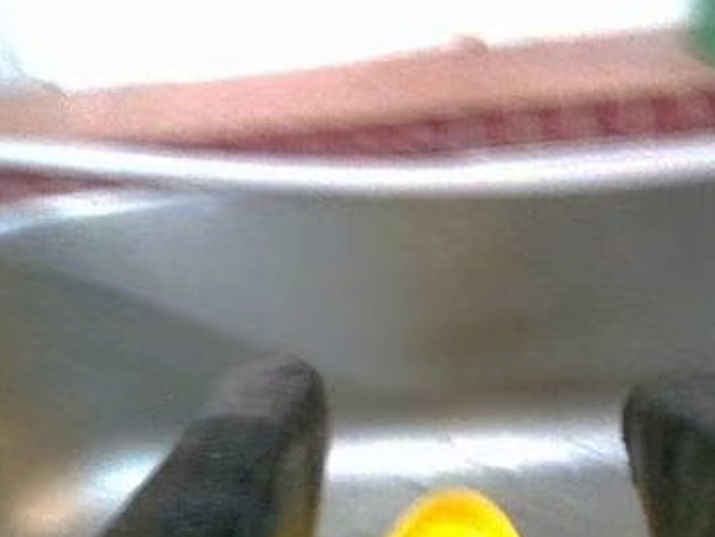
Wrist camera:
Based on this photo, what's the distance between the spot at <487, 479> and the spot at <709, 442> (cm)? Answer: 27
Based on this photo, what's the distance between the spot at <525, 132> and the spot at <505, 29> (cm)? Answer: 8
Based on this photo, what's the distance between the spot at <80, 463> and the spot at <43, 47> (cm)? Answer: 18
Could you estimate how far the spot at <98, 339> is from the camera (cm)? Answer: 32
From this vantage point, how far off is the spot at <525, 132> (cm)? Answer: 28
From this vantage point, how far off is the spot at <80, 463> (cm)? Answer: 34
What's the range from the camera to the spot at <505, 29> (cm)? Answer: 34
